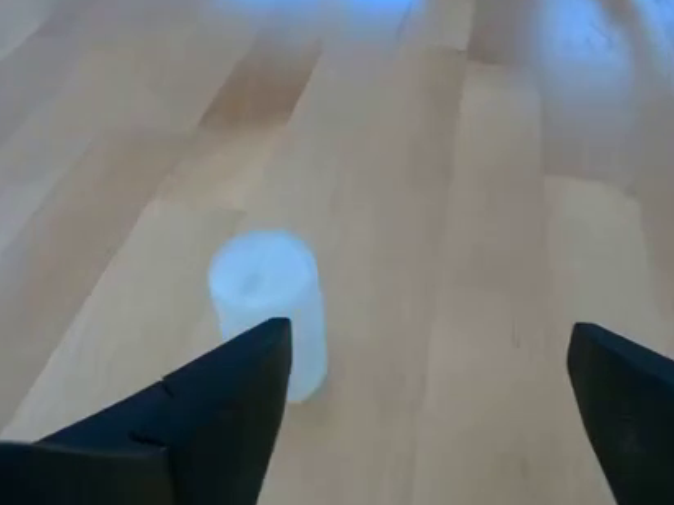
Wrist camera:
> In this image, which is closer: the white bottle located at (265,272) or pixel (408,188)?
white bottle located at (265,272)
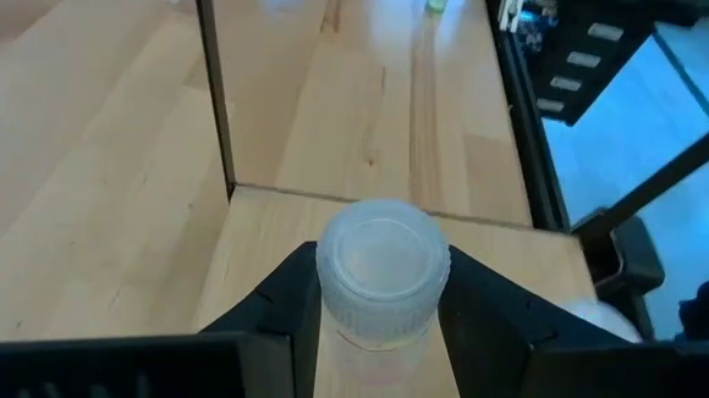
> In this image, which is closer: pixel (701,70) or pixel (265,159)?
pixel (265,159)
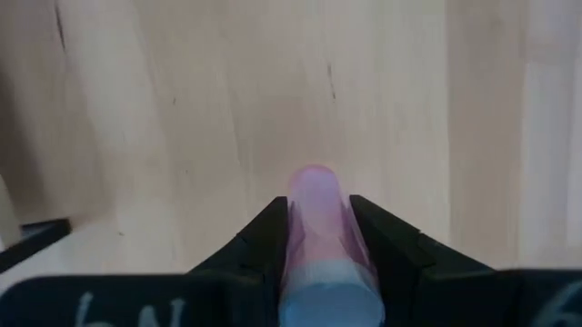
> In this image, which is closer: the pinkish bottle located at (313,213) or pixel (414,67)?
pinkish bottle located at (313,213)
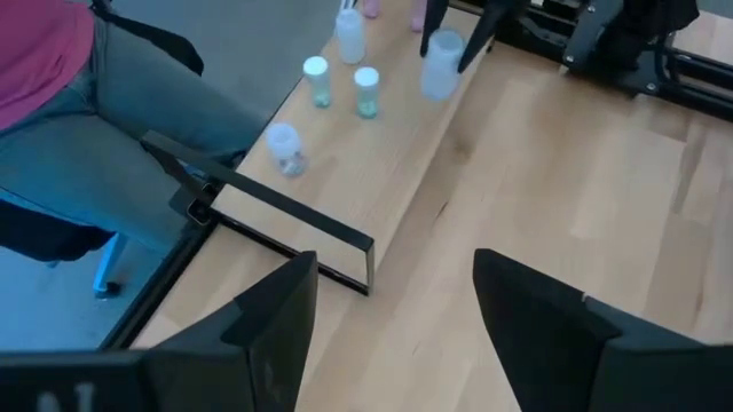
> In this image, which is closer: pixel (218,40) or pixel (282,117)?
pixel (282,117)
